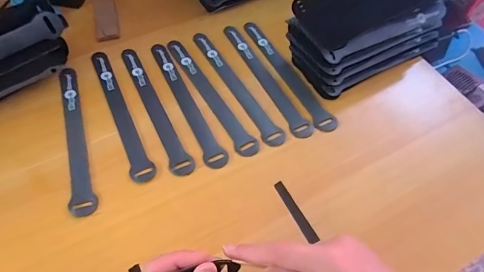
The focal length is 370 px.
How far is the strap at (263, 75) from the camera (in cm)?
46.7
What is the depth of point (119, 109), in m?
0.428
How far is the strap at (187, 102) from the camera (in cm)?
44.1
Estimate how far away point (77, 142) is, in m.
0.408
